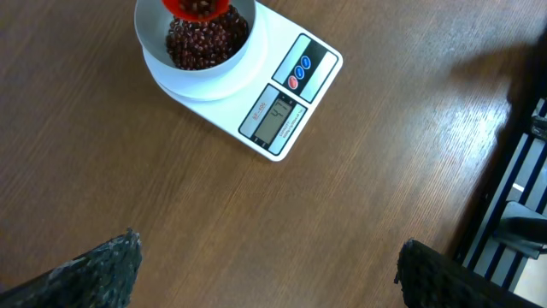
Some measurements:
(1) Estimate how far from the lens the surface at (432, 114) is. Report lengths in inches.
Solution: 13
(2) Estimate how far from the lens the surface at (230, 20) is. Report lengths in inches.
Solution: 12
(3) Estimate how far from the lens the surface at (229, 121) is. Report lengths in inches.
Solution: 13
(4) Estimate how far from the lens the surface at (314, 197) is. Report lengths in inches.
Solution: 13
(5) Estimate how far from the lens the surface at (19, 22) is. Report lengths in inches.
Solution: 14
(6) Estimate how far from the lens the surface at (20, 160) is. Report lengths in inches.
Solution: 14
